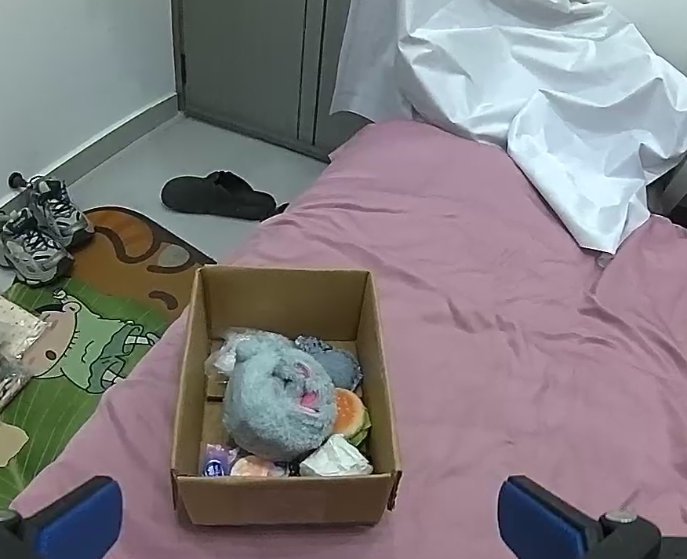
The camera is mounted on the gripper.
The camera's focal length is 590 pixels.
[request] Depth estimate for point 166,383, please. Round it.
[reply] about 49 centimetres
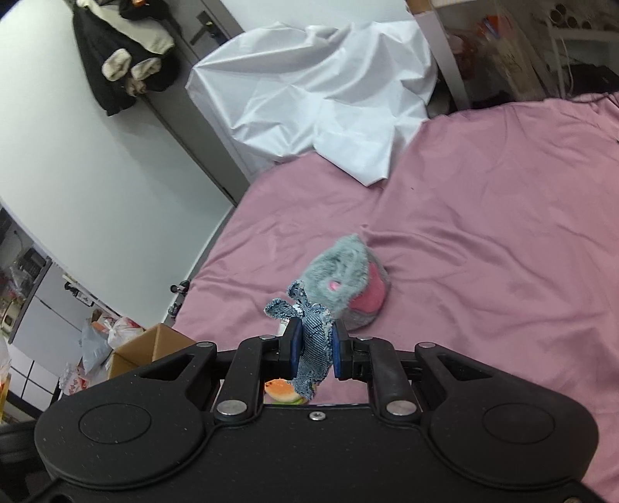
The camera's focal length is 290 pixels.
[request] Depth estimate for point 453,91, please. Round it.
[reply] about 53 centimetres
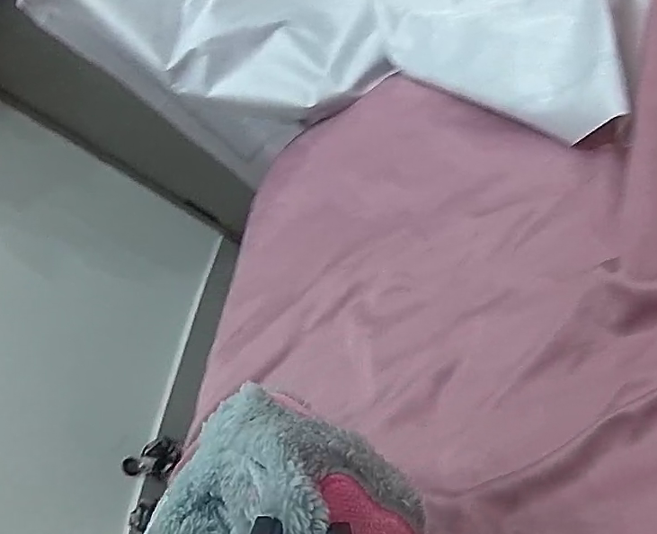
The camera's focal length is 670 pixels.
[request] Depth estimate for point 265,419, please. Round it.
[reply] about 15 centimetres
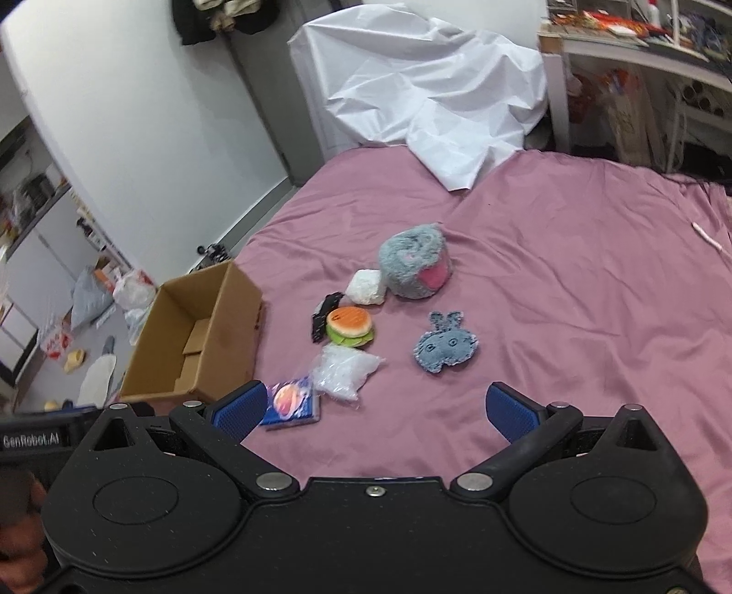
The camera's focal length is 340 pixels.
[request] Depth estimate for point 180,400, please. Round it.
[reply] about 31 centimetres
